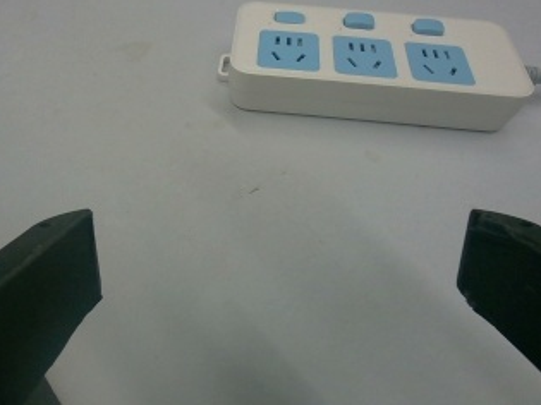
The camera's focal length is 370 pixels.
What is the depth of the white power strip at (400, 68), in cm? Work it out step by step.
True size: about 16.4 cm
Endpoints: (230, 53), (529, 80)
Size in the image = sqrt((529 - 230)^2 + (80 - 53)^2) = 300 px
Distance from the camera = focal length * true size / size in the image = 370 * 16.4 / 300 = 20.2 cm
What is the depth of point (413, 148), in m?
0.210
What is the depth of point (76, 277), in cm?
8.1
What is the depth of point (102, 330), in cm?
15.1
